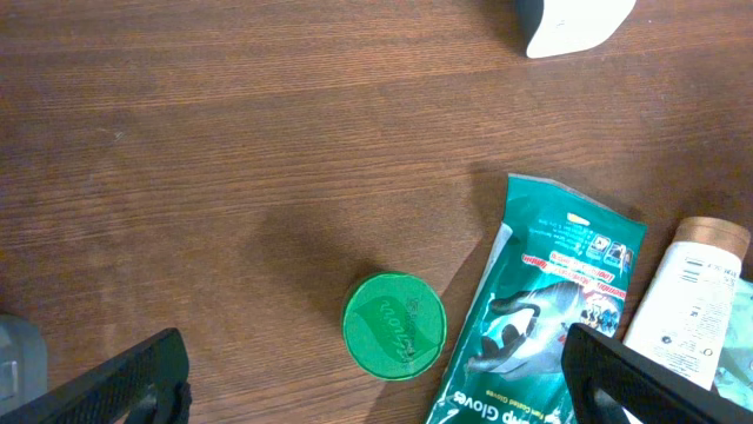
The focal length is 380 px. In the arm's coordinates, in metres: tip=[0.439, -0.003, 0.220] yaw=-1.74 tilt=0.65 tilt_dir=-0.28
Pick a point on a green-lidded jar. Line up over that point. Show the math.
Green-lidded jar: pixel (393, 310)
Where the gripper would land: (355, 310)
Error right in the image ≈ 0.024 m
Error up in the image ≈ 0.000 m
Image right, in the arm's axes = (cos(yaw), sin(yaw)) = (cos(-1.74), sin(-1.74)) = (-0.168, -0.986)
Image up, in the arm's axes = (-sin(yaw), cos(yaw)) = (0.986, -0.168)
Move = error right × image right + error up × image up = 0.024 × (-0.168, -0.986) + 0.000 × (0.986, -0.168) = (-0.004, -0.024) m
Target = tip + move = (0.439, -0.003) + (-0.004, -0.024) = (0.435, -0.027) m
Distance to move = √((-0.004)² + (-0.024)²) = 0.024 m
Lined up to begin with (within 0.02 m)? 0.024 ≥ 0.02, so no
